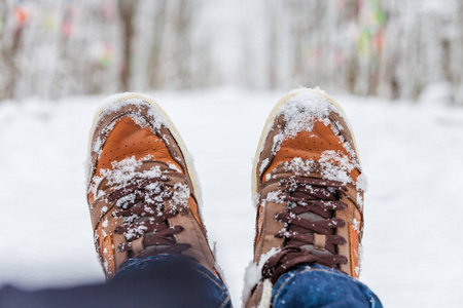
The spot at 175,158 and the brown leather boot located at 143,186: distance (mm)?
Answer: 62 mm
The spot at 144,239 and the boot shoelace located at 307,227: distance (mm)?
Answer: 147 mm
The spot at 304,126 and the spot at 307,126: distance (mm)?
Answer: 3 mm
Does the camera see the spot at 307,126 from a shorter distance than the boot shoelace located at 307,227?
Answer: no
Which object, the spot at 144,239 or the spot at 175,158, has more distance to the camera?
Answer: the spot at 175,158
